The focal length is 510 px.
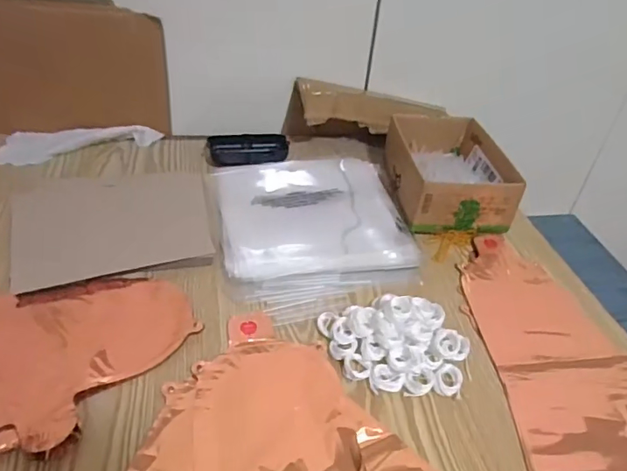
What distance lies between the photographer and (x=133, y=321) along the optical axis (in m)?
0.467

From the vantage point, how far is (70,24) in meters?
0.654

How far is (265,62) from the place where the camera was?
2.576ft

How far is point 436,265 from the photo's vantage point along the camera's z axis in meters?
0.568

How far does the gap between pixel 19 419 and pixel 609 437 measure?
0.461 m

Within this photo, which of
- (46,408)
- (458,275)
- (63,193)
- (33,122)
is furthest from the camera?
(33,122)

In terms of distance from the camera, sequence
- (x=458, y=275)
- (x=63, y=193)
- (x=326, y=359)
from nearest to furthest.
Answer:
1. (x=326, y=359)
2. (x=458, y=275)
3. (x=63, y=193)

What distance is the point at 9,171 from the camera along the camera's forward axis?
65.3 cm

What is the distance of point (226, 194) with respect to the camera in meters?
0.626

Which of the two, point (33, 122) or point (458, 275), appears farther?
point (33, 122)

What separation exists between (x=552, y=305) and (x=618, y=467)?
0.564 ft

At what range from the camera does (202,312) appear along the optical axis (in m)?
0.485

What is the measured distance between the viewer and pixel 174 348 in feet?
1.470

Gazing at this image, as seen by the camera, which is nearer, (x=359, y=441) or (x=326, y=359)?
(x=359, y=441)

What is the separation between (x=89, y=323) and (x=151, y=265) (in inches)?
3.80

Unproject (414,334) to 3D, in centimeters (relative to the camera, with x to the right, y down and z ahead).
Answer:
(9.1, 8.9, 45.8)

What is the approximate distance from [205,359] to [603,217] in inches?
54.14

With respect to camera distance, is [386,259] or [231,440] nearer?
[231,440]

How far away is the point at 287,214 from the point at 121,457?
1.057ft

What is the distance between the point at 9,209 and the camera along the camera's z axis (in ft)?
1.890

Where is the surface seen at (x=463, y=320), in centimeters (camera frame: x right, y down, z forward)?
(14.8, 8.4, 50.2)

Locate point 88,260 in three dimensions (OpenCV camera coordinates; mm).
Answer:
(-234, 26, 530)

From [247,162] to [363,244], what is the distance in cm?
22.7
